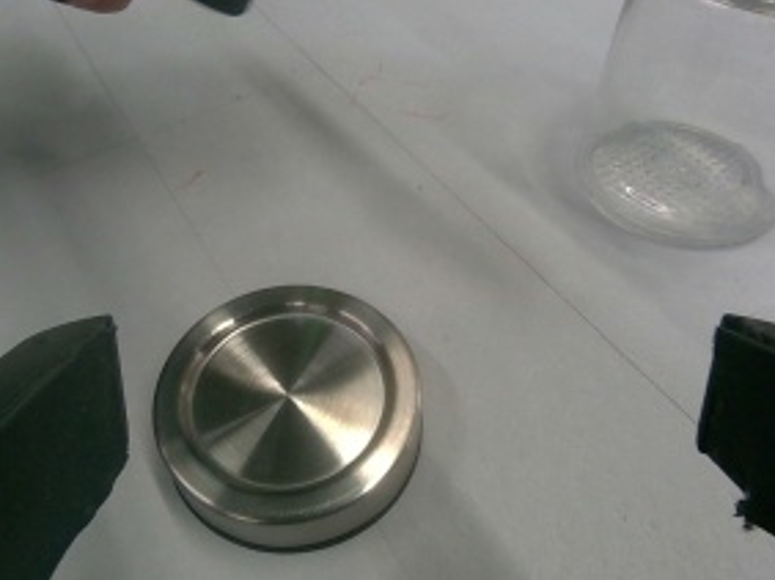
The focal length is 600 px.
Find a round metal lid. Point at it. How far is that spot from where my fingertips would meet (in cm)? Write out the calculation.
Where the fingertips would meet: at (403, 336), depth: about 11.2 cm
Round metal lid: at (289, 391), depth: about 16.0 cm
Forward = object depth - fingertip depth = 16.0 - 11.2 = 4.8 cm
Right of the fingertips: about -2.7 cm
Down from the fingertips: about 1.8 cm
Straight-line distance = sqrt(forward^2 + right^2 + down^2) = sqrt(4.8^2 + (-2.7)^2 + 1.8^2) = 5.8 cm
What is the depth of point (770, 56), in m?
0.161
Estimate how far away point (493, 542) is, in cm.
15.2
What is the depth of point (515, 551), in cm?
15.1
